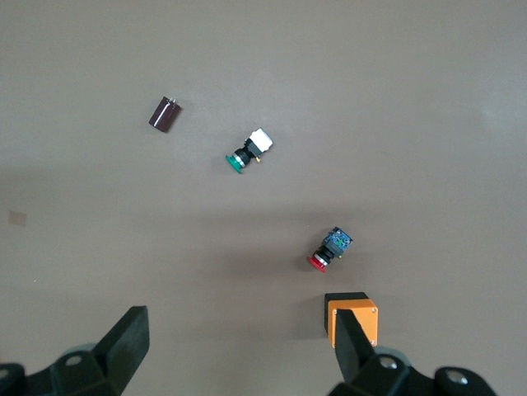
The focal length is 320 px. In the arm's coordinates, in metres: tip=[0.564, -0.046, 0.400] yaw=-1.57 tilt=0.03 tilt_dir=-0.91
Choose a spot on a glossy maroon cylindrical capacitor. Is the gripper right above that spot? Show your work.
Glossy maroon cylindrical capacitor: pixel (165, 115)
Where the gripper would land: (251, 211)
Offset right in the picture ≈ -0.136 m
Offset up in the picture ≈ 0.163 m
Picture right, in the arm's axes = (cos(yaw), sin(yaw)) = (cos(-1.57), sin(-1.57)) = (0.001, -1.000)
Picture up, in the arm's axes = (-sin(yaw), cos(yaw)) = (1.000, 0.001)
Move = offset right * picture right + offset up * picture up = -0.136 * (0.001, -1.000) + 0.163 * (1.000, 0.001) = (0.163, 0.136) m
New position = tip + move = (0.564, -0.046) + (0.163, 0.136) = (0.727, 0.090) m
Distance to move = sqrt(0.163^2 + 0.136^2) = 0.212 m
Lined up (within 0.02 m)? 0.212 >= 0.02, so no
